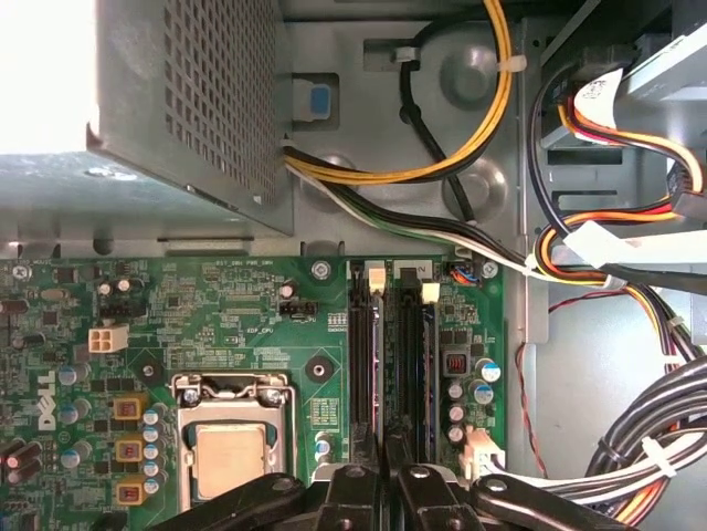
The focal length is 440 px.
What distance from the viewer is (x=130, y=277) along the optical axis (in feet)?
0.626

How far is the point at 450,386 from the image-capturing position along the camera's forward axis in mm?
179

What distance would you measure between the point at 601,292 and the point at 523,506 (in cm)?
13.9

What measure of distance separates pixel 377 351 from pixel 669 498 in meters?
0.173

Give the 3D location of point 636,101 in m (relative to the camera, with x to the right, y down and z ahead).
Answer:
(0.089, -0.053, 0.135)

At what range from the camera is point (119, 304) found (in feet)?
0.622

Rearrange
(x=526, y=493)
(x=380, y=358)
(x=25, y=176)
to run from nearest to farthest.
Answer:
(x=25, y=176)
(x=526, y=493)
(x=380, y=358)

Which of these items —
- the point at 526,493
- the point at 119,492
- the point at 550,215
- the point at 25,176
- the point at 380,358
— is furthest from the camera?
the point at 119,492

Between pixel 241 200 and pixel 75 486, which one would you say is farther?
pixel 75 486

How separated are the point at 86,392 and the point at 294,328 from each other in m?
0.097

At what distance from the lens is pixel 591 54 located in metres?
0.126

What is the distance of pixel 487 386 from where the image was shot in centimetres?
18.2

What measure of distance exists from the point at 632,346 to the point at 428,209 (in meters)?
0.116

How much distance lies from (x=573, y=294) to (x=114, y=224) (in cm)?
19.0

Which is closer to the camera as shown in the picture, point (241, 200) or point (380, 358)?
point (241, 200)

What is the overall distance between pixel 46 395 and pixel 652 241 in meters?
0.235

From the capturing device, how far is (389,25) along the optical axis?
198mm

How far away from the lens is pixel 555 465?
20.4 centimetres

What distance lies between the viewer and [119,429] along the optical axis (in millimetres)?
189

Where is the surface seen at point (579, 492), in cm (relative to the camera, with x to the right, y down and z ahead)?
(7.4, 7.2, 14.0)

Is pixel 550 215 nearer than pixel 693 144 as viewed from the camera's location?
Yes

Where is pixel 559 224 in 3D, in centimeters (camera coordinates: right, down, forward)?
(6.3, -1.4, 13.2)

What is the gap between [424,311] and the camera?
0.170 meters
